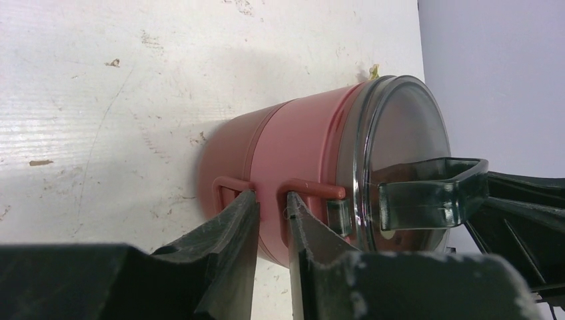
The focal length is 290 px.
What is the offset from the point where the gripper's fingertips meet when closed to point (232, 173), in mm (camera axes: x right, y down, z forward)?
(-29, -10, 55)

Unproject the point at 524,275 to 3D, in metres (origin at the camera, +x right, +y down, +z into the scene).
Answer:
(0.176, 0.081, 0.206)

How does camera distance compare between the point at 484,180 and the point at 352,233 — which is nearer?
the point at 352,233

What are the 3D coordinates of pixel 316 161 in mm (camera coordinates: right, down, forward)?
(18, -1, 152)

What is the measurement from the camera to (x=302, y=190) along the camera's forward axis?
0.491ft

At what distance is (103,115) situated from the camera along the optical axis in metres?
0.225

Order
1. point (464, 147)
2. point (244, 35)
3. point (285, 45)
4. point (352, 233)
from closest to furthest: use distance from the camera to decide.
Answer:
point (352, 233), point (244, 35), point (285, 45), point (464, 147)

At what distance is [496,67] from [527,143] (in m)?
0.176

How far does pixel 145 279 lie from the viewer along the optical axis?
0.119 feet

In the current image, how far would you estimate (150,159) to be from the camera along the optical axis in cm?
24.8

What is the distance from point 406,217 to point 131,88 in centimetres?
22.9

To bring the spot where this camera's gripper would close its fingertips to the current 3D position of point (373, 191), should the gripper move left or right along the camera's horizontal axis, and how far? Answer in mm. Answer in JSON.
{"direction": "right", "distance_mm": 53}

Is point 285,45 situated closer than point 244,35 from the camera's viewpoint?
No

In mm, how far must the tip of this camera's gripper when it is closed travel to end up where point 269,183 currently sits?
23

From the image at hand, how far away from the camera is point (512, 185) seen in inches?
8.86

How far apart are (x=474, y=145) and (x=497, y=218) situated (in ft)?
1.862

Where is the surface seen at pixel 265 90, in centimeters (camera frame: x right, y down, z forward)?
(-1.8, -8.6, 33.8)

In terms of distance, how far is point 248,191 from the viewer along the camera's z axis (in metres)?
0.140

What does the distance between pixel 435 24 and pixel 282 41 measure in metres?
0.536

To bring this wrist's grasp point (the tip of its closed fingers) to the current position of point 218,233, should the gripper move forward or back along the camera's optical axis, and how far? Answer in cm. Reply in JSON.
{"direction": "back", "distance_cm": 6.1}

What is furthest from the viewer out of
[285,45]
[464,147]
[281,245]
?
[464,147]

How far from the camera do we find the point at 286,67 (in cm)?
36.3

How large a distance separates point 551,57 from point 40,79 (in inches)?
31.60

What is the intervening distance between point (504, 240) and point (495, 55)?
592mm

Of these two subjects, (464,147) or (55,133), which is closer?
(55,133)

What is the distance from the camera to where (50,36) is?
20.3 centimetres

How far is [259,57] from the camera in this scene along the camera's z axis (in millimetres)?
334
